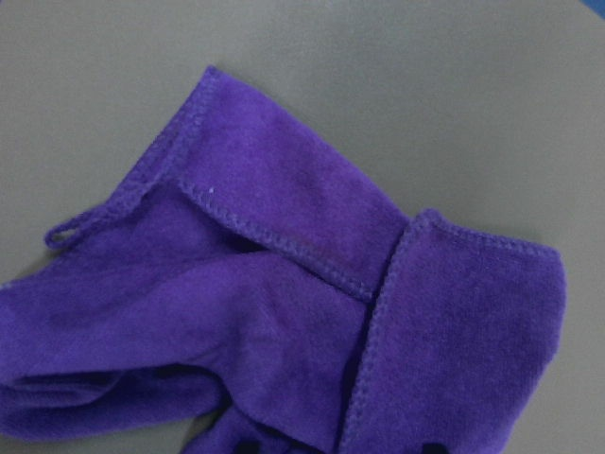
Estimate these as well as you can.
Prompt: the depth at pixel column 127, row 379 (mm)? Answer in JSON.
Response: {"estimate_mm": 153}

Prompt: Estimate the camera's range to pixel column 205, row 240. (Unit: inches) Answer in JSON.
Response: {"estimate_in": 6.4}

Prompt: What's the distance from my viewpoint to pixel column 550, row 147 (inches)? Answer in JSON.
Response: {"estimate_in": 7.9}

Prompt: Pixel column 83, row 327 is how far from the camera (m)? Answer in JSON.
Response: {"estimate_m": 0.129}

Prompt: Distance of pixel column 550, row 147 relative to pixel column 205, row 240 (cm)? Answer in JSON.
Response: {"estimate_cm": 16.1}

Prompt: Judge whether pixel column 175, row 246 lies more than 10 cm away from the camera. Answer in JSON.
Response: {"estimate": true}

